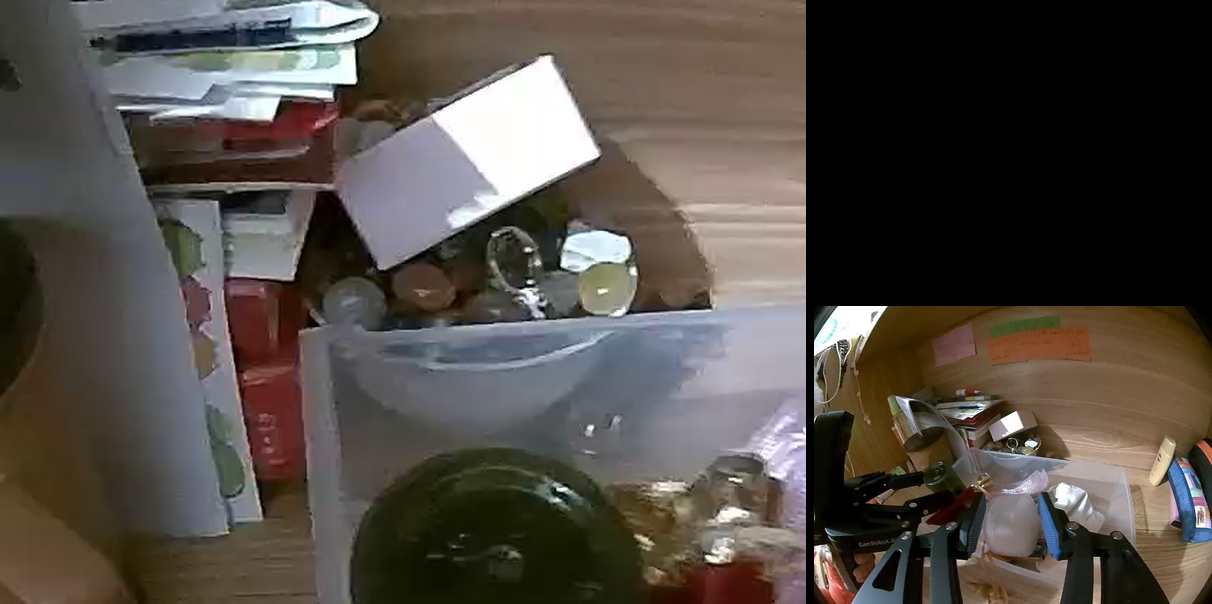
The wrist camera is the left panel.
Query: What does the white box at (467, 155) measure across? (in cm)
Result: 3.4
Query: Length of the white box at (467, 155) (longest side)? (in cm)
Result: 7.0
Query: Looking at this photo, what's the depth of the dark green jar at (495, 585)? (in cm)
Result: 12.6
